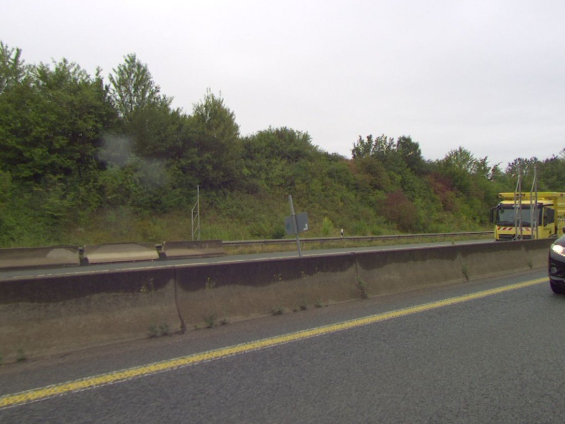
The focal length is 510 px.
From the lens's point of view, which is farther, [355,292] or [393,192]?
[393,192]

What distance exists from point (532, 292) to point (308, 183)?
39.7 m

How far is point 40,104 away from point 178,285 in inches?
1102

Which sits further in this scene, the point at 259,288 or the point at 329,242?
the point at 329,242

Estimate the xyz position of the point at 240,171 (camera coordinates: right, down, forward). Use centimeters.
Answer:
(-363, -334, 4384)

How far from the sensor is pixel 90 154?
112 feet

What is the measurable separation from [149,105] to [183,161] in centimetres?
463

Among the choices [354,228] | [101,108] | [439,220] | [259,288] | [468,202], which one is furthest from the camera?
[468,202]

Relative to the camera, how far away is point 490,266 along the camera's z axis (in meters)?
13.3

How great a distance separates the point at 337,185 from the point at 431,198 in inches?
654

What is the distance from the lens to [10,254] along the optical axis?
20629 millimetres

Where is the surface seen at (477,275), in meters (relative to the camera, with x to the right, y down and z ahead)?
(4.47, 1.41, 12.51)

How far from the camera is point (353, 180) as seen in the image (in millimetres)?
53750

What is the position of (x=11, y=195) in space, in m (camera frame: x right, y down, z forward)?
(-15.53, -0.92, 27.99)

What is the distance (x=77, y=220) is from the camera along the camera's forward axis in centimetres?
3024

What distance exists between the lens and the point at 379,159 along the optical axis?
200 feet

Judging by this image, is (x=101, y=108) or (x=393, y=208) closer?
(x=101, y=108)

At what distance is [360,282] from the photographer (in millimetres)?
9380

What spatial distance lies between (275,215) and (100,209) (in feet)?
46.3

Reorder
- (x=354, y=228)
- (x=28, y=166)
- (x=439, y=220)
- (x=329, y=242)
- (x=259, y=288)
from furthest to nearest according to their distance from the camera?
(x=439, y=220)
(x=354, y=228)
(x=329, y=242)
(x=28, y=166)
(x=259, y=288)

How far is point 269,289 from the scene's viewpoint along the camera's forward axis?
7.80m

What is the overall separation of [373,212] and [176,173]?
22.1 metres

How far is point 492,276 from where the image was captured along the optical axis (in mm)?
12755
